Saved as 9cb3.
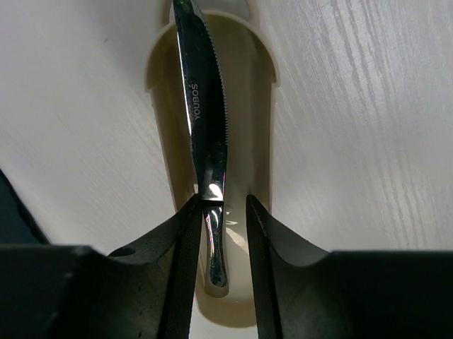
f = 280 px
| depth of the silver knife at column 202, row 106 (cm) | 11.4 |
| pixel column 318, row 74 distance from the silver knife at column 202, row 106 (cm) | 5.0 |
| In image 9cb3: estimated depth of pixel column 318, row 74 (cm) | 11.4 |
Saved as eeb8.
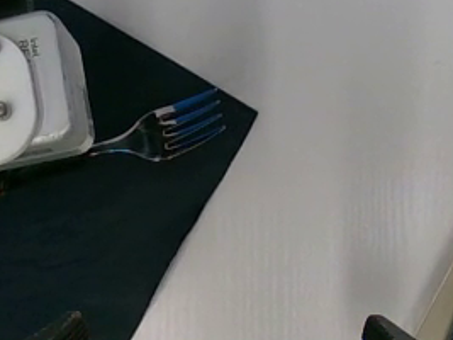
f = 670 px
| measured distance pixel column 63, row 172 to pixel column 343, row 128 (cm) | 16.3 |
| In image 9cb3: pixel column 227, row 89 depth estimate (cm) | 12.2 |
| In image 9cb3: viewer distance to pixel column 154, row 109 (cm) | 12.8 |
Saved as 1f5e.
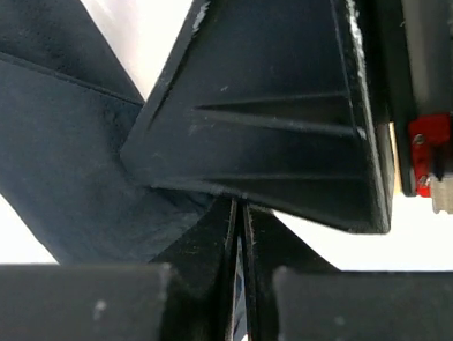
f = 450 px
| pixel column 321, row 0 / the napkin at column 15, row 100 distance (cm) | 9.3 |
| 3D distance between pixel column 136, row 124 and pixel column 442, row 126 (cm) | 8.1 |
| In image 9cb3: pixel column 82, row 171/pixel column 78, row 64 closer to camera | pixel column 78, row 64 |
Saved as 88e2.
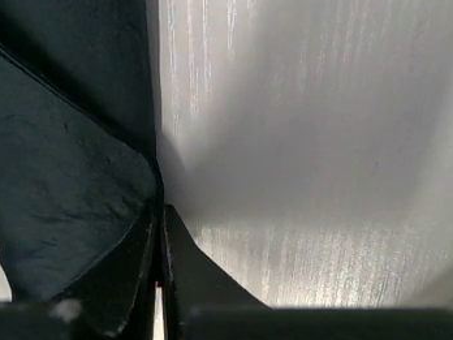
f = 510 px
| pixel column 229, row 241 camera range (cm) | 14.9 |
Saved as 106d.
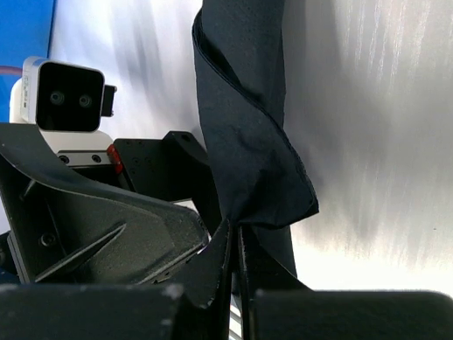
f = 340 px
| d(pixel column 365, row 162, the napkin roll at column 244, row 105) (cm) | 7.1 |
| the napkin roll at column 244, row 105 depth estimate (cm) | 13.2 |
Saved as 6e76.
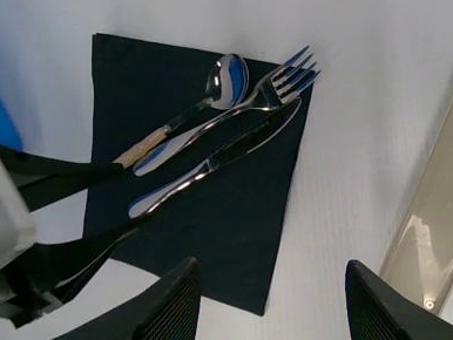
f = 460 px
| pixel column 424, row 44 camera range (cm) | 29.4 |
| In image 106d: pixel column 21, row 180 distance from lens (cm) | 16.2 |
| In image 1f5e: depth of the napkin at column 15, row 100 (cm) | 13.1 |
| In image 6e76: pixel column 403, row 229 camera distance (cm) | 30.3 |
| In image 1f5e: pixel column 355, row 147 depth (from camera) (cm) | 9.3 |
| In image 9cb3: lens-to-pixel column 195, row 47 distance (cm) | 10.4 |
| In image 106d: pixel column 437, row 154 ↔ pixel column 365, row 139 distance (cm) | 3.2 |
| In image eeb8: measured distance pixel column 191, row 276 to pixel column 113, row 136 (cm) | 8.9 |
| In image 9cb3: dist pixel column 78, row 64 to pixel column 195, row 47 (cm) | 5.8 |
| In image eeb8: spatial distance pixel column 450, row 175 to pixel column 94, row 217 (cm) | 19.3 |
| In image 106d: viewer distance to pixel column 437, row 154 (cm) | 13.8 |
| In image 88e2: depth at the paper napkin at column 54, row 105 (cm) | 13.2 |
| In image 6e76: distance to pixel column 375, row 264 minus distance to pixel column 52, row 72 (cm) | -14.1 |
